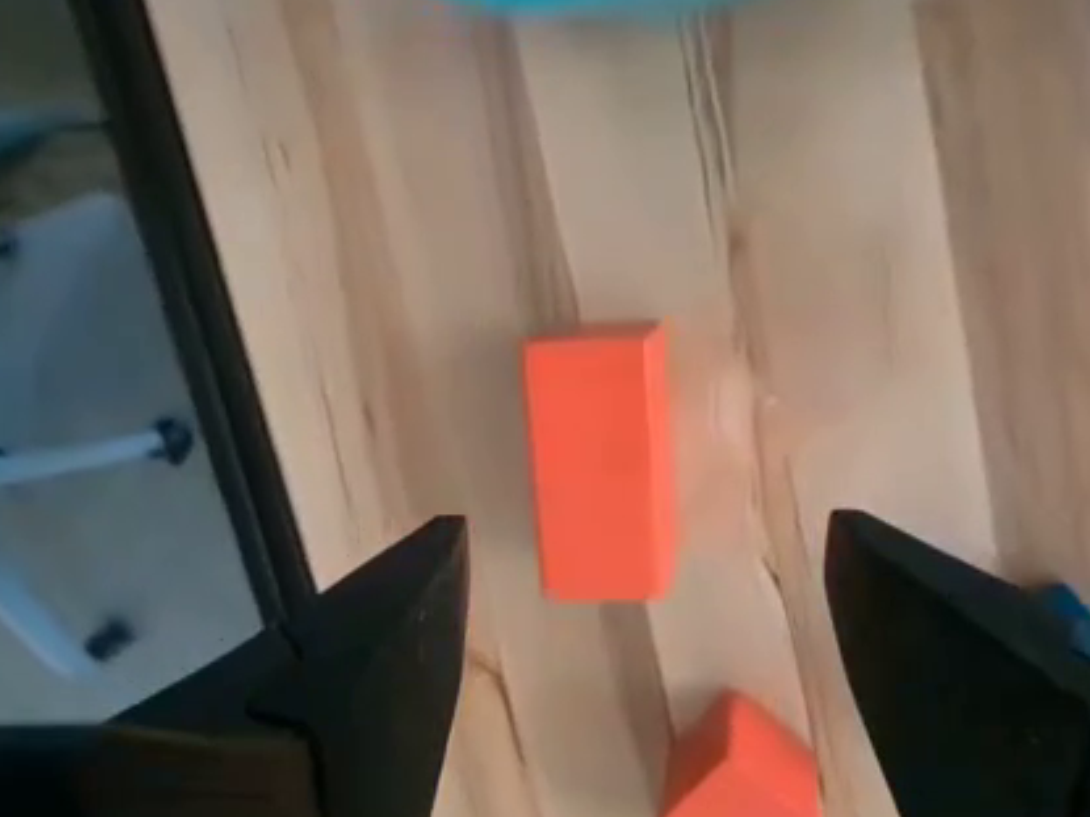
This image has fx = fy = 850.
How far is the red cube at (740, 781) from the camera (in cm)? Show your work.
Real size ≈ 3.8 cm
Edge pixels: (665, 781), (818, 781)
Size in pixels = 818 - 665 = 153 px
Depth = focal length · real size / size in pixels = 850 · 3.8 / 153 = 21.1 cm
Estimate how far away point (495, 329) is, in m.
0.219
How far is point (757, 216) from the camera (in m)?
0.200
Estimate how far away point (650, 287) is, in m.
0.208
